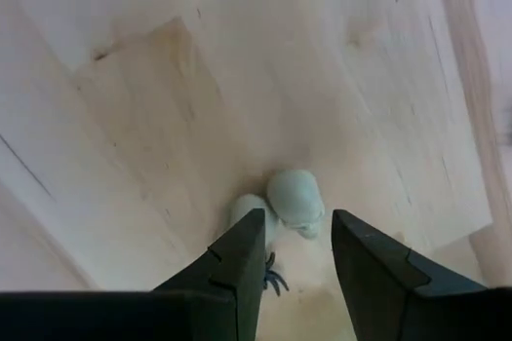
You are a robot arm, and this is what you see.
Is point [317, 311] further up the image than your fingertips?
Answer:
No.
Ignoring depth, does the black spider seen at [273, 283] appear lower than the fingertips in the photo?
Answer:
Yes.
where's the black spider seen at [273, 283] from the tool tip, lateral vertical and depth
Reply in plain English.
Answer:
Move the gripper 0.5 inches to the left, 1.7 inches down and 1.0 inches forward.
